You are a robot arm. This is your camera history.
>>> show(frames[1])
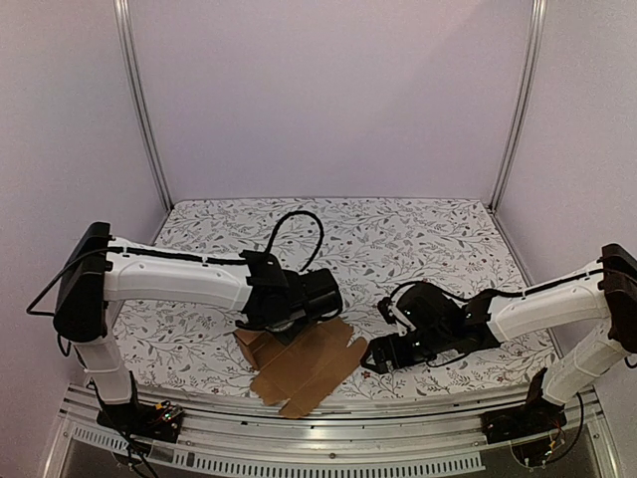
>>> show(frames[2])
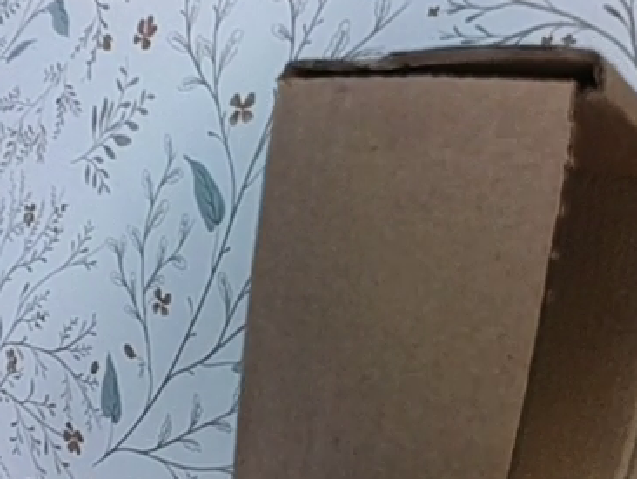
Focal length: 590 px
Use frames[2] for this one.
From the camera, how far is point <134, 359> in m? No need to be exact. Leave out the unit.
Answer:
0.25
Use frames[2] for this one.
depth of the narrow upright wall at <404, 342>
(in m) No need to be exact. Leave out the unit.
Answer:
0.07
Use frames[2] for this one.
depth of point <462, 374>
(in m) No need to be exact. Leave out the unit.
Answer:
0.06
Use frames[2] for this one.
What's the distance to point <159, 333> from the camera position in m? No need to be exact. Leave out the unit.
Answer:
0.25
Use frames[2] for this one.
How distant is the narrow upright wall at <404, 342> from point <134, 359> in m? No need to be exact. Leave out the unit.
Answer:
0.21
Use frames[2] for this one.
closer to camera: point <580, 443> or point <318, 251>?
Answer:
point <318, 251>
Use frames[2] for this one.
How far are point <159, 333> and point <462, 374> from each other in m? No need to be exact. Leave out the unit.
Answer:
0.20
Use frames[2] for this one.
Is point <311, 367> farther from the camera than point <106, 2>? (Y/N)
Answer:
N
